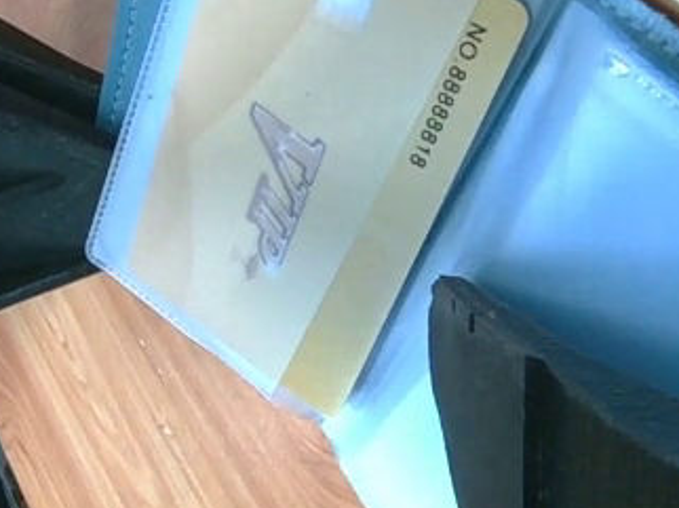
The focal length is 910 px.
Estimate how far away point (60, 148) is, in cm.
18.3
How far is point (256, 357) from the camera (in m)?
0.177
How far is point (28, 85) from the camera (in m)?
0.189
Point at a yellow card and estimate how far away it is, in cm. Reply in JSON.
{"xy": [308, 146], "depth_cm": 15.5}
